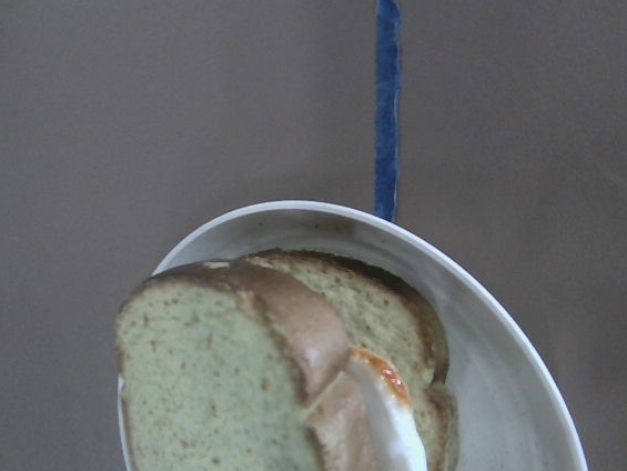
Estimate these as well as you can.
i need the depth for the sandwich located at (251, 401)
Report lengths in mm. 150 mm
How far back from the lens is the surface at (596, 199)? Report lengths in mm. 164 mm
